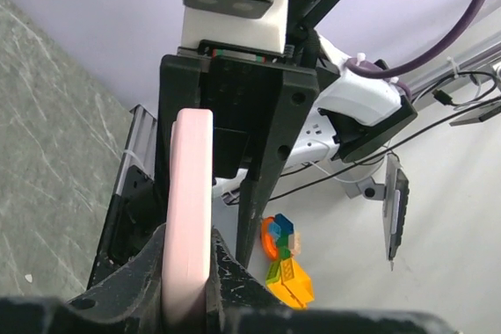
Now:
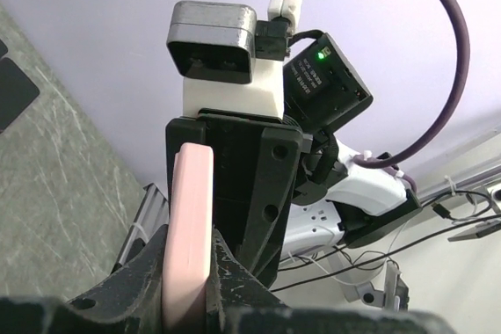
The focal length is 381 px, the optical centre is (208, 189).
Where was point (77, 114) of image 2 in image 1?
[43, 41]
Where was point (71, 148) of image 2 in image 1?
[44, 81]
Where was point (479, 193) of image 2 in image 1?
[484, 73]
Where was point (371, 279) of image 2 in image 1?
[372, 174]
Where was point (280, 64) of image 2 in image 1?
moved
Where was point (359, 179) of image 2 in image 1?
[352, 83]
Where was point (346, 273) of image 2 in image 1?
[347, 172]
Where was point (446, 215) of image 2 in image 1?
[448, 102]
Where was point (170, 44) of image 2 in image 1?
moved
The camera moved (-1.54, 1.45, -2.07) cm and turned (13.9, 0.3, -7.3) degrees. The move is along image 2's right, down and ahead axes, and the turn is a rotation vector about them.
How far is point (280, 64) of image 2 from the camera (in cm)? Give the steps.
In image 1: it moved, so can't triangulate
Estimated depth ≈ 20.5 cm
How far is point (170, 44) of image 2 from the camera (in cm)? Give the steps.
In image 1: it moved, so can't triangulate
Estimated depth ≈ 18.4 cm
